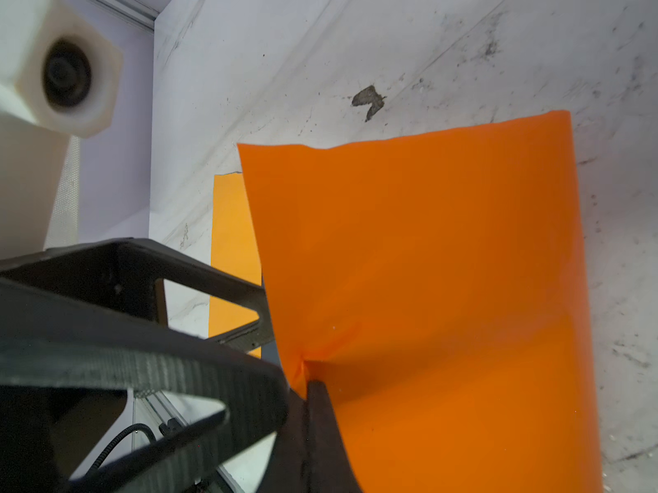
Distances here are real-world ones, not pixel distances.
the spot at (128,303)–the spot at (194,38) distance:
48.5 cm
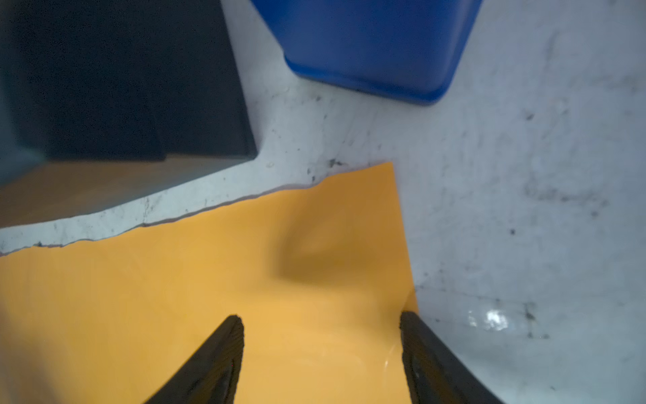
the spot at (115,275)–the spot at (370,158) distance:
18.6 cm
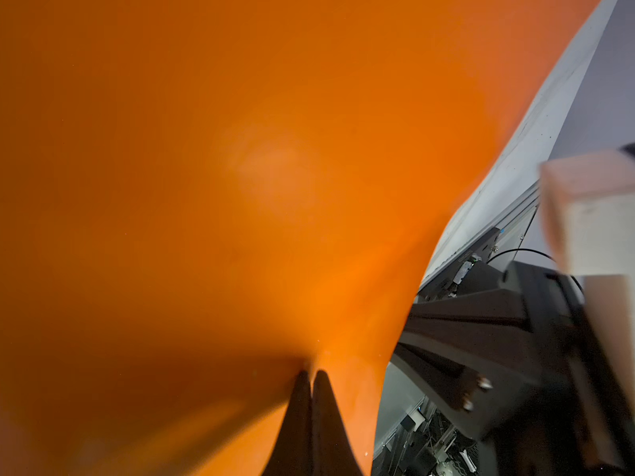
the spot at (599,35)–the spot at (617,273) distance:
47.4 cm
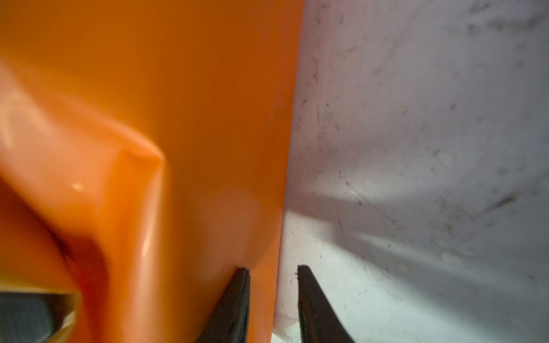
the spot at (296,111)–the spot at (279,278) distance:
12.0 cm
